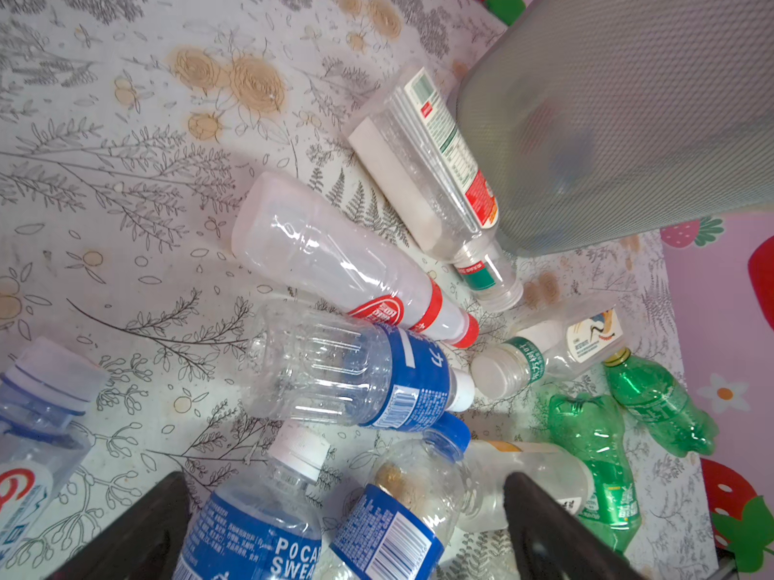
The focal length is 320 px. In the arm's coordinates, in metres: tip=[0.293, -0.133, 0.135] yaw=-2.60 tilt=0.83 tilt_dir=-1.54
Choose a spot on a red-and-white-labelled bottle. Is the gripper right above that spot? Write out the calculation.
Red-and-white-labelled bottle: pixel (441, 161)
Where the gripper would land: (247, 436)
Gap right in the image: about 0.107 m
Gap up in the image: about 0.175 m
Image right, in the arm's axes = (cos(yaw), sin(yaw)) = (cos(-2.60), sin(-2.60)) = (-0.857, -0.516)
Image up, in the arm's axes = (-sin(yaw), cos(yaw)) = (0.516, -0.857)
Move = gap right * image right + gap up * image up = 0.107 * (-0.857, -0.516) + 0.175 * (0.516, -0.857) = (-0.001, -0.205) m
Goal = tip + move = (0.293, -0.133) + (-0.001, -0.205) = (0.292, -0.338) m
Length of the move = sqrt((-0.001)^2 + (-0.205)^2) = 0.205 m
Lined up (within 0.02 m)? 0.205 >= 0.02, so no
